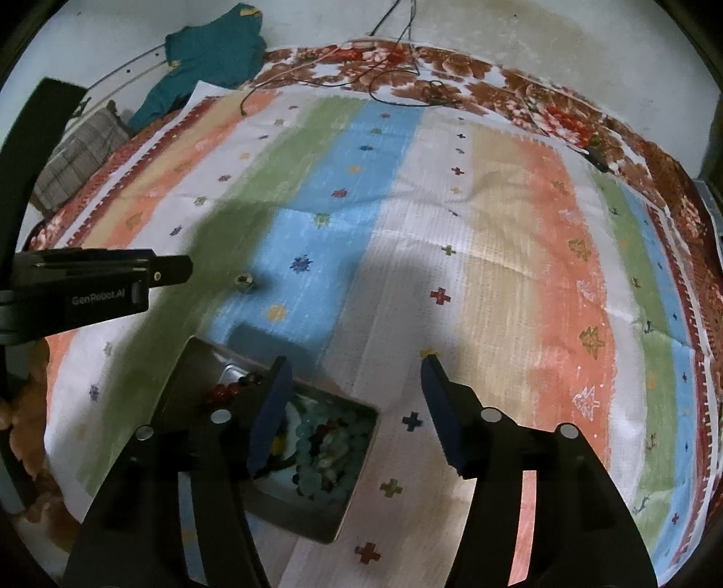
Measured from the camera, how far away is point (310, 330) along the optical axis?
243mm

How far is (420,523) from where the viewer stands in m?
0.154

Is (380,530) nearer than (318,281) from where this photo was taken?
Yes

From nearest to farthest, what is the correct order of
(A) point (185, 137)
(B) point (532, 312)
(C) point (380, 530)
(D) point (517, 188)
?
(C) point (380, 530)
(B) point (532, 312)
(D) point (517, 188)
(A) point (185, 137)

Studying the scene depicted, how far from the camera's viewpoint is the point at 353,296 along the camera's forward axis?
0.847ft

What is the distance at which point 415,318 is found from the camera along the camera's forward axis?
24.5 centimetres

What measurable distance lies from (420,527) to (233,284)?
0.278 metres

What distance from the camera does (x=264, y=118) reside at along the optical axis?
0.455 metres

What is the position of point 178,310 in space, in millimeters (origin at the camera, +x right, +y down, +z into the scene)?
(-189, 15, 244)

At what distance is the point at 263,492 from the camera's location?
169 mm

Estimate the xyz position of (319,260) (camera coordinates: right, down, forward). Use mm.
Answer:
(-42, -36, 280)

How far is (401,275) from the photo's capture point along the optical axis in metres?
0.267

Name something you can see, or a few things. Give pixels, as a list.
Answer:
- pale aqua bracelet (326, 446)
- ring (244, 282)
- red bead bracelet (226, 391)
- tin (344, 500)

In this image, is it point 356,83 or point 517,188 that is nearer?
point 517,188

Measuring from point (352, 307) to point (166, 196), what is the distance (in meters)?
0.357

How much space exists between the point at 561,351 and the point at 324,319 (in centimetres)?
24.0

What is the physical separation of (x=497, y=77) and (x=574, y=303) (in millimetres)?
686

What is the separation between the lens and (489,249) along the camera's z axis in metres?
0.282
